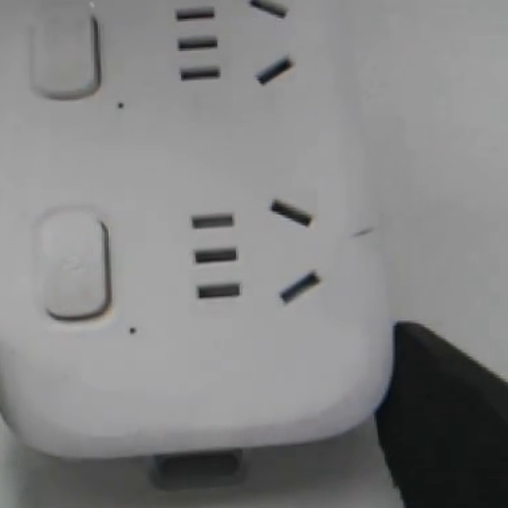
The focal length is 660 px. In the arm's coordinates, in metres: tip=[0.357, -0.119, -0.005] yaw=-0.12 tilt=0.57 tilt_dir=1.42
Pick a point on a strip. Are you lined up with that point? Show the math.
Strip: pixel (189, 335)
Spot straight below the gripper: (195, 399)
Offset right in the picture ≈ -0.001 m
Offset up in the picture ≈ 0.011 m
Picture right, in the arm's axes = (cos(yaw), sin(yaw)) = (cos(-0.12), sin(-0.12)) = (0.993, -0.120)
Picture up, in the arm's axes = (-sin(yaw), cos(yaw)) = (0.120, 0.993)
Move = offset right * picture right + offset up * picture up = -0.001 * (0.993, -0.120) + 0.011 * (0.120, 0.993) = (0.000, 0.011) m
New position = tip + move = (0.357, -0.119) + (0.000, 0.011) = (0.357, -0.108) m
Distance to move = sqrt(0.000^2 + 0.011^2) = 0.011 m
Lined up (within 0.02 m)? 0.011 < 0.02, so yes
